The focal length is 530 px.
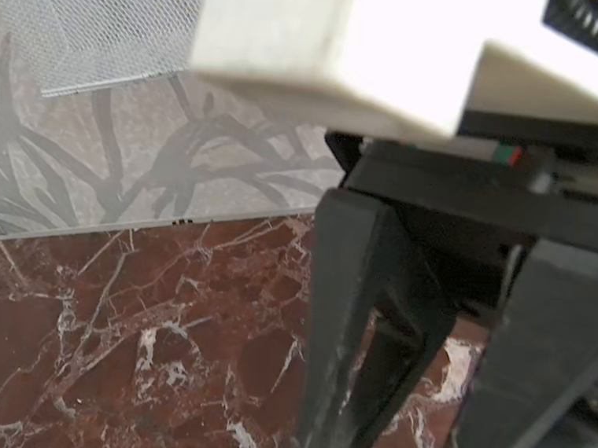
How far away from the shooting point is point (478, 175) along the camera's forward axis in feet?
0.410

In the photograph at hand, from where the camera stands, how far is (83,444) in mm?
438

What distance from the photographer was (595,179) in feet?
0.383

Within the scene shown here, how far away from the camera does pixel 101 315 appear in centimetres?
55.7

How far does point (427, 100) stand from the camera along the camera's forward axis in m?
0.071

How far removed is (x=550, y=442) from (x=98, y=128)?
0.657 m

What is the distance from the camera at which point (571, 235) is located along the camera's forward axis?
0.356 ft

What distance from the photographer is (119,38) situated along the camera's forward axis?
1.772 feet

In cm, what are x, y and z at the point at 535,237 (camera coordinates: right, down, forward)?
(4.7, 0.3, 11.2)

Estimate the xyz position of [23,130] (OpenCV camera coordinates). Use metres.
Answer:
(-0.370, -0.115, 0.682)

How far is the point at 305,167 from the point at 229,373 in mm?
305

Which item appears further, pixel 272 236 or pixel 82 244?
pixel 82 244

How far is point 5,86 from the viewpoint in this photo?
648 millimetres

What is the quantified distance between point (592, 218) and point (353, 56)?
2.77 inches

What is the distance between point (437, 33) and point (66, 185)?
0.748m

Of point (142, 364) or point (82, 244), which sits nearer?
point (142, 364)

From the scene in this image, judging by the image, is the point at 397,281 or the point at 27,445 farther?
the point at 27,445

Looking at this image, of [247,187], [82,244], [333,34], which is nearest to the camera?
[333,34]

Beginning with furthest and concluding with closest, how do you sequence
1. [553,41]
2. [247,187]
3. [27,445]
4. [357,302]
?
1. [247,187]
2. [27,445]
3. [357,302]
4. [553,41]

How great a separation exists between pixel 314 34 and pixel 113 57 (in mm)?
528

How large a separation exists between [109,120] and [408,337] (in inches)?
23.66

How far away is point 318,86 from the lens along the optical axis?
6.3 centimetres

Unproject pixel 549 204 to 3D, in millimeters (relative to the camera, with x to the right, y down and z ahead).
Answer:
(50, -3, 114)
